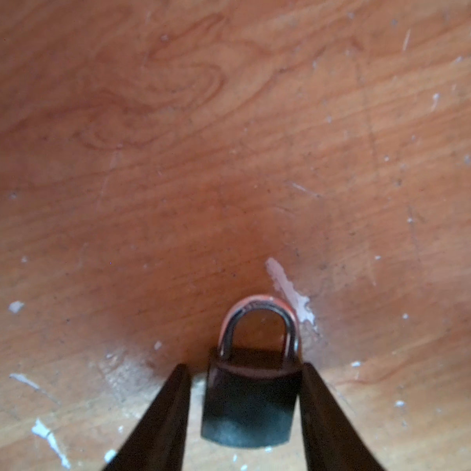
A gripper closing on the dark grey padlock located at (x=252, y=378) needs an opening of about 31 mm.
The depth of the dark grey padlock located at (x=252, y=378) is 83 mm.
